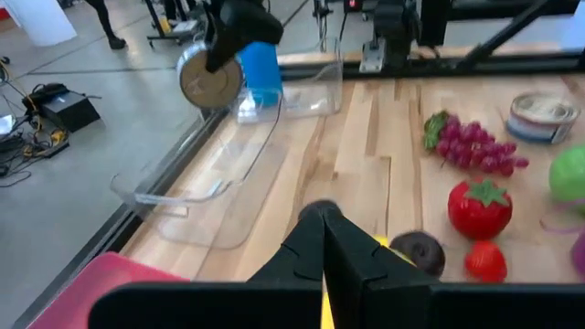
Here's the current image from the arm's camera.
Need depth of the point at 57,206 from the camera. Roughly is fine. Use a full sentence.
The distance from the camera to the point at 57,206 comes out to 75 in.
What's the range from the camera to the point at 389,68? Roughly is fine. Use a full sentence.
From the viewpoint of this photo, the point at 389,68 is 27 in away.
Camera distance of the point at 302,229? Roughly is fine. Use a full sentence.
The distance from the camera to the point at 302,229 comes out to 3 in.
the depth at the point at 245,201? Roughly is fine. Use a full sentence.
From the viewpoint of this photo, the point at 245,201 is 18 in away.
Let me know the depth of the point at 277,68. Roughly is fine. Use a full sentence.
The point at 277,68 sits 25 in from the camera.
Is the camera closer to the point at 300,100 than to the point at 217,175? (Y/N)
N
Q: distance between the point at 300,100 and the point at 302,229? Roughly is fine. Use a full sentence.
Going straight from the point at 300,100 to the point at 302,229 covers 22 in.
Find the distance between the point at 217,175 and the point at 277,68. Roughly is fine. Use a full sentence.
The estimated distance from the point at 277,68 to the point at 217,175 is 11 in.
